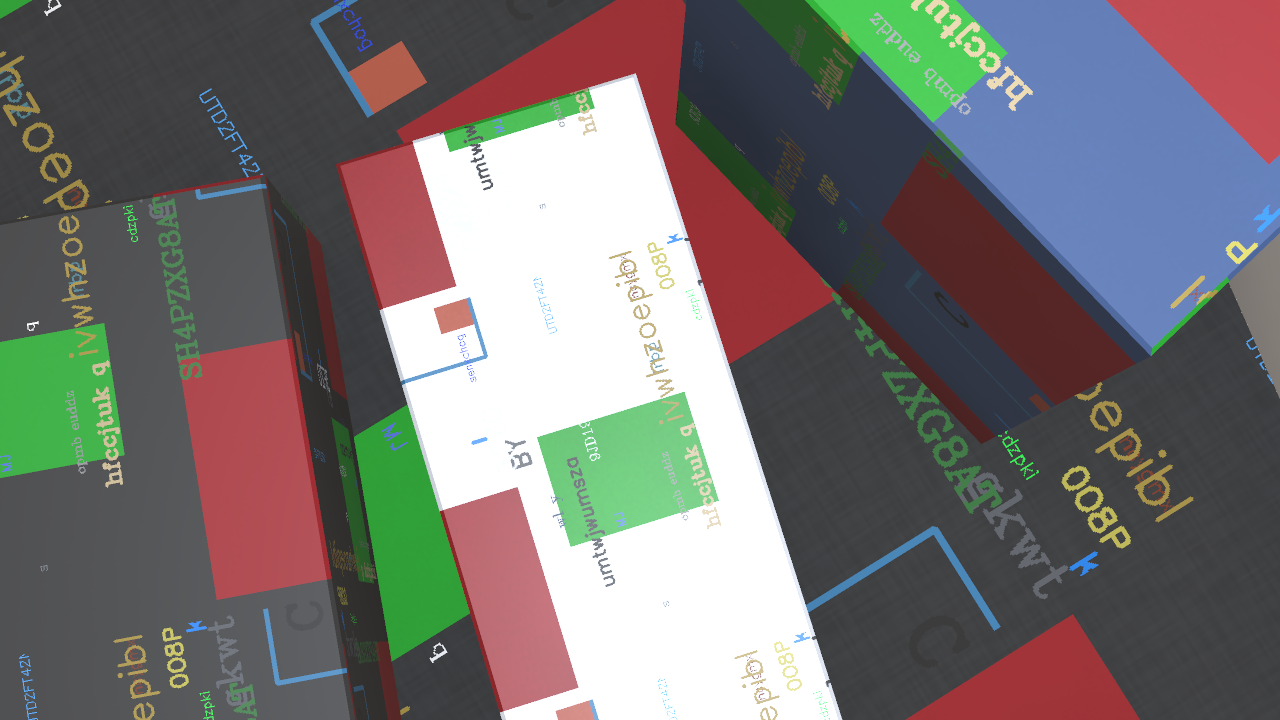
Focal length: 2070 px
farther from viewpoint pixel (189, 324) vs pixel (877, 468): pixel (877, 468)
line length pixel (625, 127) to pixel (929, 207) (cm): 7
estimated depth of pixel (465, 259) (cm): 39
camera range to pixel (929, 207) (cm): 35
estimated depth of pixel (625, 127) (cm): 40
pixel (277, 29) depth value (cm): 48
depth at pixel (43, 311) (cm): 39
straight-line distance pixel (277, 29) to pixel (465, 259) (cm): 11
